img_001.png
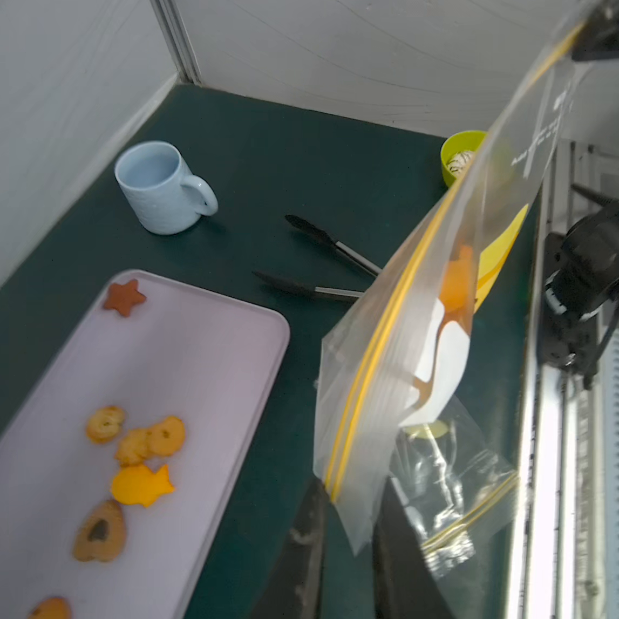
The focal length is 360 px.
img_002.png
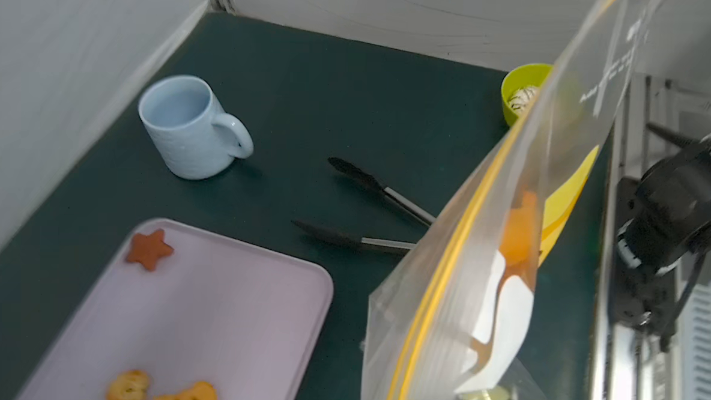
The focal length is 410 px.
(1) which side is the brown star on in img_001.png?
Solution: left
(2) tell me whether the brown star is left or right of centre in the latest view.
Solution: left
